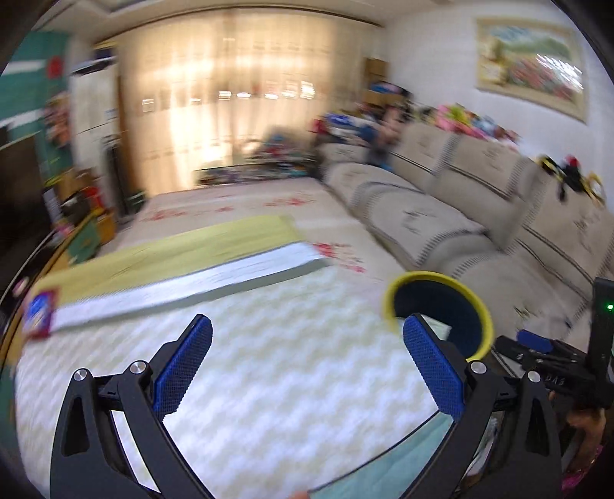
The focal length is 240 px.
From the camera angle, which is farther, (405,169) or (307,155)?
(307,155)

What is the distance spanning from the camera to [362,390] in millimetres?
212

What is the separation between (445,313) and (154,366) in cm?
53.2

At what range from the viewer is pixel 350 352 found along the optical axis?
0.251 m

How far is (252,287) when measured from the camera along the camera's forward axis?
1.087 ft

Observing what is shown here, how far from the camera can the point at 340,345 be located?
26.0 centimetres

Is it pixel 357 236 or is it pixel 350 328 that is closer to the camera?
pixel 350 328

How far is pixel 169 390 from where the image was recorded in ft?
0.200

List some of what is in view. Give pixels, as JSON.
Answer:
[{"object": "curtained window", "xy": [237, 96]}]

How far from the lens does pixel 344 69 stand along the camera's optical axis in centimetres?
220.3

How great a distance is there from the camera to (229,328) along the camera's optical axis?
0.888 feet

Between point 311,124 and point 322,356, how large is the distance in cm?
287.9

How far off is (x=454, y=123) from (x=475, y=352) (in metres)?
1.882

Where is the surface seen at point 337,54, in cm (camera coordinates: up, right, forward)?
(239.1, 39.0, 206.7)

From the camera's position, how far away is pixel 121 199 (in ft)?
6.004

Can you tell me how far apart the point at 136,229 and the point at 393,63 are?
3.245m

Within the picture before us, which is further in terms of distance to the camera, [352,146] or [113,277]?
[352,146]

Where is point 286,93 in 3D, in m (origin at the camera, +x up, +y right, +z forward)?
(1.858, -0.216, 2.294)
